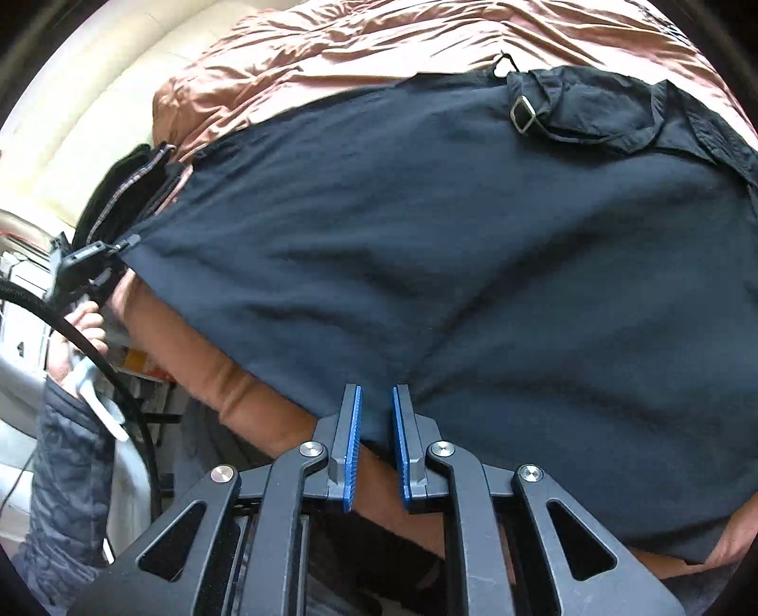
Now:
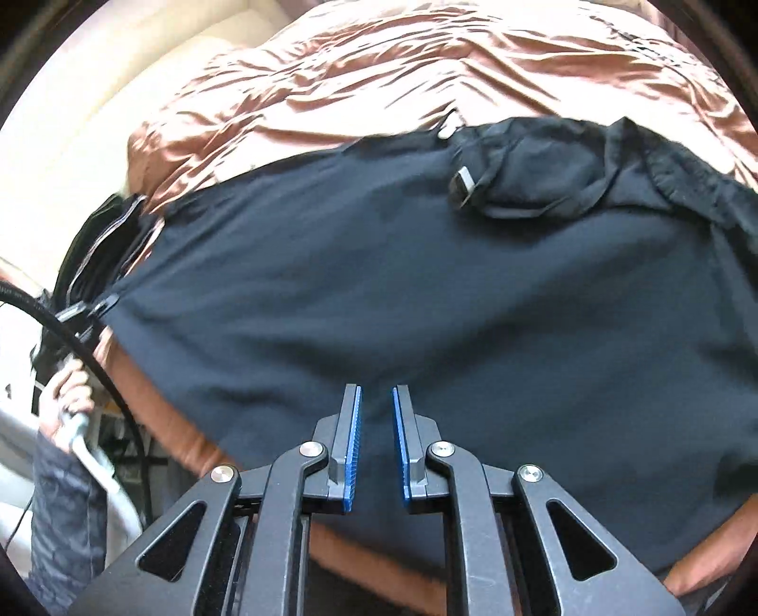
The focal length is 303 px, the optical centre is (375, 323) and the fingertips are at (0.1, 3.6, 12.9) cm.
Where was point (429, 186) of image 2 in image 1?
[488, 113]
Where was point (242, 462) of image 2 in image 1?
[274, 386]
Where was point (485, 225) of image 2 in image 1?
[542, 153]
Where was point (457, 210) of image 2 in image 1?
[519, 133]
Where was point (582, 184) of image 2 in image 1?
[633, 127]
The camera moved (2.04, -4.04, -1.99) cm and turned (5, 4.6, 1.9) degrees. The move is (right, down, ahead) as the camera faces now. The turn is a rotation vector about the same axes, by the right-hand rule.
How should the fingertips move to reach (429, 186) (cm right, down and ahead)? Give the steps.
In image 1: (488, 113)
Lens distortion: too large to triangulate
Estimated depth ~ 24.9 cm
Right of the camera ~ 4.9 cm
Down from the camera ~ -12.3 cm
From the fingertips = (right, down, depth) - fingertips = (4.9, -12.3, 24.9) - (0.1, 3.6, 12.9) = (4.8, -15.9, 12.0) cm
Is that point where the fingertips would close? no
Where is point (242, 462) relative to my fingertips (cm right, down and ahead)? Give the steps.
In image 1: (274, 386)
Lens distortion: too large to triangulate
Estimated depth ~ 19.3 cm
Right of the camera ~ -9.9 cm
Down from the camera ~ 10.4 cm
From the fingertips = (right, down, depth) - fingertips = (-9.9, 10.4, 19.3) - (0.1, 3.6, 12.9) = (-10.0, 6.8, 6.4) cm
Is that point where the fingertips would close? no
